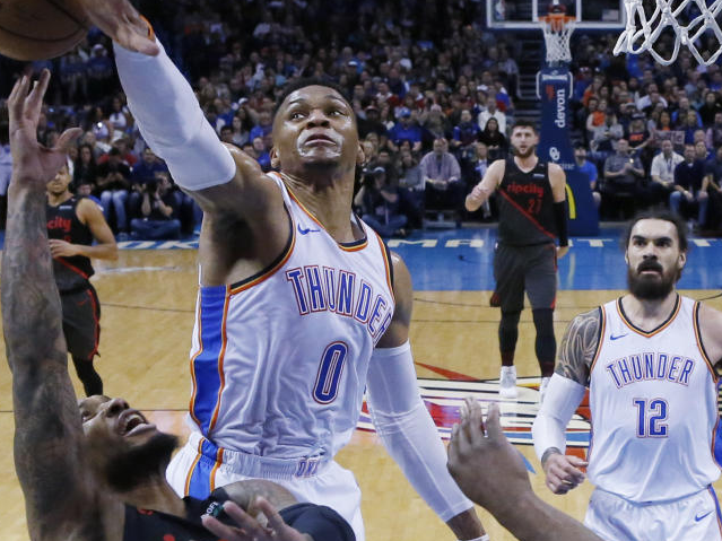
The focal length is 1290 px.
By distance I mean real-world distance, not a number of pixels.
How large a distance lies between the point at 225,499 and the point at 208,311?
0.65 meters

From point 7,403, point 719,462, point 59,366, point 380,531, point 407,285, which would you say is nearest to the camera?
point 59,366

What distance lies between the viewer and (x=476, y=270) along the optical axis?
14.8m

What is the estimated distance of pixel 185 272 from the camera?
1477cm

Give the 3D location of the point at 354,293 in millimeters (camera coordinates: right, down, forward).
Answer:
(-17, 57, 3261)

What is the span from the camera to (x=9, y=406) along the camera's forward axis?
841cm

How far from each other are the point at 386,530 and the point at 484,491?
4.50 metres

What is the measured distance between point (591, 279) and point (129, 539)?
39.6 ft

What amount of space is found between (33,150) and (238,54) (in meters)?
21.1

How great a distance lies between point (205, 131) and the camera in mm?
2708

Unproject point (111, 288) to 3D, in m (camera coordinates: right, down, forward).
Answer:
(-2.66, 0.19, 13.63)

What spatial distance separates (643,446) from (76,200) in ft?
15.6

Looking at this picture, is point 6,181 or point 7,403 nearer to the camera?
point 7,403

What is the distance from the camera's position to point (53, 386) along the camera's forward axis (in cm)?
224

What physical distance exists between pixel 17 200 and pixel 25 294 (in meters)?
0.18

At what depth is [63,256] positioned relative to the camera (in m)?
7.62

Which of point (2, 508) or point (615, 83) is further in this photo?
point (615, 83)

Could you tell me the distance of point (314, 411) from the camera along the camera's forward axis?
325 cm

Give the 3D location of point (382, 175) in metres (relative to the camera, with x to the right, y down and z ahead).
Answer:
(0.29, -1.29, 17.50)

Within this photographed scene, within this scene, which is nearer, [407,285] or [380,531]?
[407,285]

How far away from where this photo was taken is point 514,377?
8682 millimetres

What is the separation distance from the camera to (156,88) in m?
2.54

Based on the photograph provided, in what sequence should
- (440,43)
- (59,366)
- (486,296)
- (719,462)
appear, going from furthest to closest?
(440,43)
(486,296)
(719,462)
(59,366)
